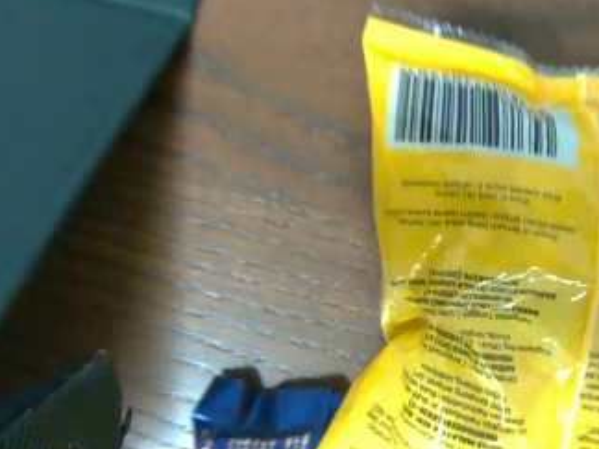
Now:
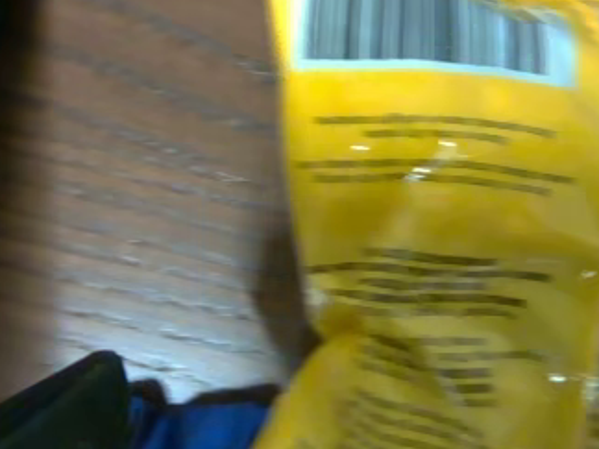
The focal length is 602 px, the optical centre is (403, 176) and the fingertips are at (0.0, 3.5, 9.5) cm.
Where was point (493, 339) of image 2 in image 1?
[516, 336]
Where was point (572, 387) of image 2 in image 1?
[570, 373]
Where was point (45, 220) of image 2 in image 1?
[176, 242]
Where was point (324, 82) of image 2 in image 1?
[408, 157]
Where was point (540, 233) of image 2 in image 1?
[551, 266]
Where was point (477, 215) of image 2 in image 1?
[508, 251]
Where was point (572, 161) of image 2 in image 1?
[573, 217]
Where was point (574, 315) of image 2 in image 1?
[573, 323]
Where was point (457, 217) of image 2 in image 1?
[495, 251]
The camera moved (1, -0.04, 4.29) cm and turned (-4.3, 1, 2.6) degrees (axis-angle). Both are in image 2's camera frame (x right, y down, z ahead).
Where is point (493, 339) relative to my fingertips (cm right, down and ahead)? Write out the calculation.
Same point in image 1: (516, 336)
Lens distortion: small
With the camera's turn undone = (516, 336) rotated by (4.3, -1, -2.6) degrees = (509, 283)
Parallax in y = 283 − 339 = -56 px
Pixels from centre = 283 − 176 = 107 px
Depth = (focal length × move down − pixels from centre × move ahead) / parallax = (602 × (-0.04) − 107 × 4.29) / (-56) = (-24.08 − 459.03) / (-56) = -483.11 / (-56) = 8.6 cm
Right of the camera = (x − centre x) × depth / focal length = (493 − 403) × 8.6 / 602 = 1.3 cm
Down from the camera = (y − centre y) × depth / focal length = (339 − 176) × 8.6 / 602 = 2.3 cm
From the fingertips = (right, down, depth) − fingertips = (1.3, 2.3, 8.6) − (0.0, 3.5, 9.5) = (1.3, -1.2, -0.9) cm
Would the fingertips close on that exact spot? maybe
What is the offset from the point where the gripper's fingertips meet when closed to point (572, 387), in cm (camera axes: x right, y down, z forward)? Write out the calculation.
Same point in image 1: (570, 373)
Lens distortion: small
With the camera's turn undone = (570, 373) rotated by (4.3, -1, -2.6) degrees = (563, 316)
Parallax in y = 316 − 387 = -71 px
Pixels from centre = 316 − 176 = 140 px
Depth = (focal length × move down − pixels from centre × move ahead) / parallax = (602 × (-0.04) − 140 × 4.29) / (-71) = (-24.08 − 600.6) / (-71) = -624.68 / (-71) = 8.8 cm
Right of the camera = (x − centre x) × depth / focal length = (572 − 403) × 8.8 / 602 = 2.5 cm
Down from the camera = (y − centre y) × depth / focal length = (387 − 176) × 8.8 / 602 = 3.1 cm
From the fingertips = (right, down, depth) − fingertips = (2.5, 3.1, 8.8) − (0.0, 3.5, 9.5) = (2.5, -0.4, -0.7) cm
Would the fingertips close on that exact spot? maybe
